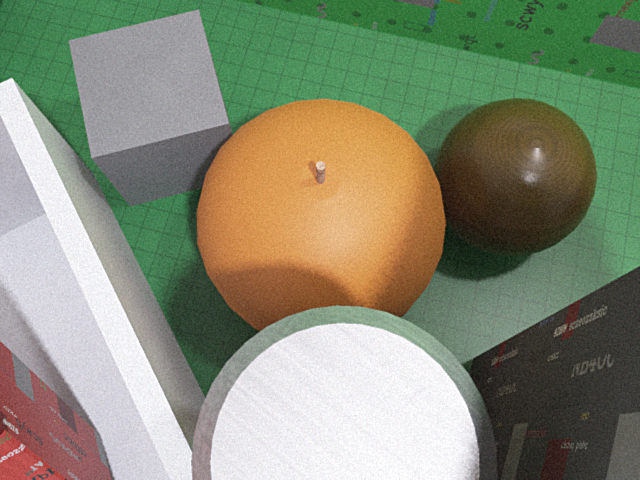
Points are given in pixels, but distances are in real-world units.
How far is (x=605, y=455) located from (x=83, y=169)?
20.4 centimetres

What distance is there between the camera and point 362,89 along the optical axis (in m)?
0.281

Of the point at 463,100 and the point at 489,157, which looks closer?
the point at 489,157

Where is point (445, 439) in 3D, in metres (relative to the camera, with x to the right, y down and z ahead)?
(0.021, 0.034, 0.111)

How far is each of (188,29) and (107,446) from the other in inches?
5.99

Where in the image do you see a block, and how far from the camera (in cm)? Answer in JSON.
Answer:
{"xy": [151, 105], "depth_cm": 22.6}

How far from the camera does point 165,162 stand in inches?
9.38

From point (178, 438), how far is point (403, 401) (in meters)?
0.078

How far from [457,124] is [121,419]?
16.1 cm

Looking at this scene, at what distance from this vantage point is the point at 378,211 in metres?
0.187

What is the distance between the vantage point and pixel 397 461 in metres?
0.110

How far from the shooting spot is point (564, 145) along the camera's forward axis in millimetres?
213

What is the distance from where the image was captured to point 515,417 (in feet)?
0.539

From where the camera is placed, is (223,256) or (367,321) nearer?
(367,321)

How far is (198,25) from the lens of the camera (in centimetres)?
23.6

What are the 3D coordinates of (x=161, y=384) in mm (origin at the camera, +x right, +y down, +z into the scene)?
(-42, 38, 174)

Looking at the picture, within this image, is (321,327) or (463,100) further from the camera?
(463,100)

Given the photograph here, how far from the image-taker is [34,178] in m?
0.189
